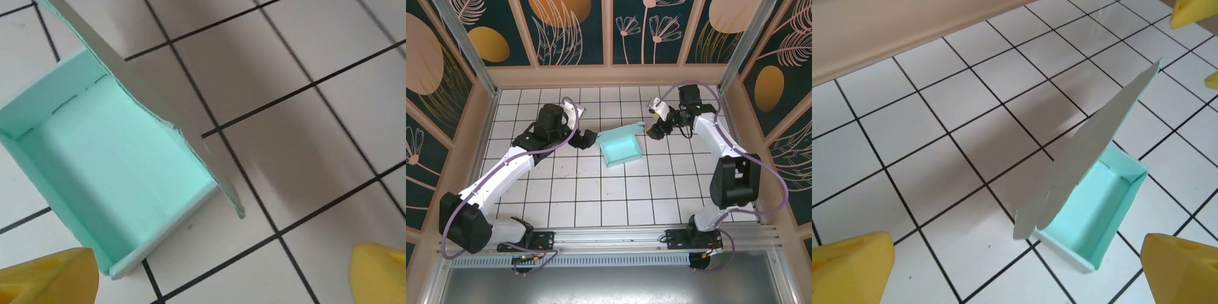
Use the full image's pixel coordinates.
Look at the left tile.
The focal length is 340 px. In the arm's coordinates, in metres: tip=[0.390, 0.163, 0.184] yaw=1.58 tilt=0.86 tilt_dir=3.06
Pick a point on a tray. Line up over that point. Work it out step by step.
Tray: at (103, 161)
Where the gripper would land: (198, 274)
Error right in the picture ≈ -0.078 m
Error up in the picture ≈ 0.088 m
Picture right, in the arm's axes = (cos(yaw), sin(yaw)) = (cos(1.58), sin(1.58)) = (-0.009, 1.000)
Picture up, in the arm's axes = (-sin(yaw), cos(yaw)) = (-1.000, -0.009)
Move = error right × picture right + error up × picture up = -0.078 × (-0.009, 1.000) + 0.088 × (-1.000, -0.009) = (-0.087, -0.079) m
Target = tip + move = (0.390, 0.163) + (-0.087, -0.079) = (0.303, 0.084) m
Distance to move = √((-0.087)² + (-0.079)²) = 0.118 m
Lined up before moving (within 0.02 m)? 0.118 ≥ 0.02, so no
